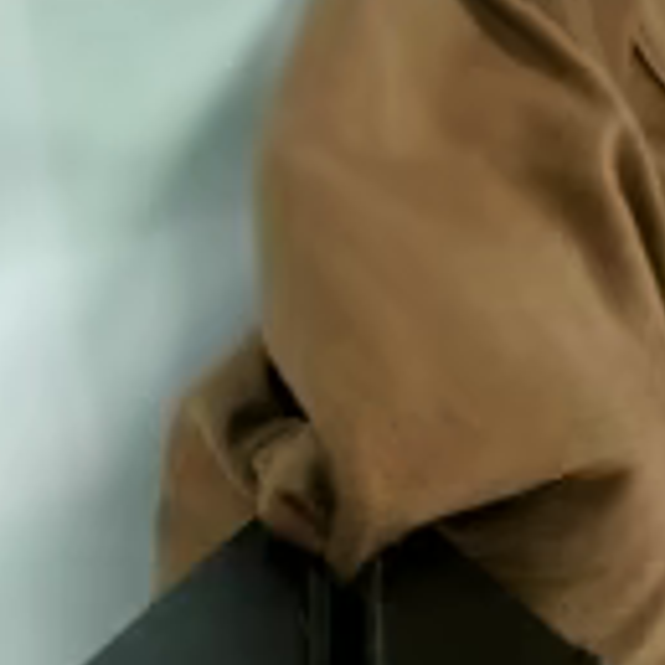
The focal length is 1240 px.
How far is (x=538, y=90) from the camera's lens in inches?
8.76

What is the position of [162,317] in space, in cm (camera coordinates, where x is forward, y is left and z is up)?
(20.8, 2.8, 0.3)

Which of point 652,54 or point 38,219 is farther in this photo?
point 652,54

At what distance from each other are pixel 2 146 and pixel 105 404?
0.045m

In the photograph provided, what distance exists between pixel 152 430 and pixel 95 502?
1.5cm

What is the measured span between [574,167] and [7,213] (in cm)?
10.0

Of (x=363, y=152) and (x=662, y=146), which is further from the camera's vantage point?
(x=662, y=146)

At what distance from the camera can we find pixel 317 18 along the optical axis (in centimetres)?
20.5

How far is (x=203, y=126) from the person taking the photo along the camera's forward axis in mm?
205

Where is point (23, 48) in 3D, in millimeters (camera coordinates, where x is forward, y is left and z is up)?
(186, 46, 42)

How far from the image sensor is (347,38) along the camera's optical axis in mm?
203

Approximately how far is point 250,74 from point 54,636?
9.9 cm

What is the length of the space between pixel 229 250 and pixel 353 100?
0.033 m

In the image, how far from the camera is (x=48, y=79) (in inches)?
7.44

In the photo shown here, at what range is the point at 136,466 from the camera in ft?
0.690

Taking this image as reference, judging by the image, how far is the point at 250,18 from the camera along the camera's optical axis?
0.206 m

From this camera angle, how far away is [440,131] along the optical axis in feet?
0.697

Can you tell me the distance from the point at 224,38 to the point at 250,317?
0.156 feet

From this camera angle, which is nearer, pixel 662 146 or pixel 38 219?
pixel 38 219

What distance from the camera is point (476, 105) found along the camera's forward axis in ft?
0.714

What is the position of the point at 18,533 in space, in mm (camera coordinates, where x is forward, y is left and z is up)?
(201, 51, -32)
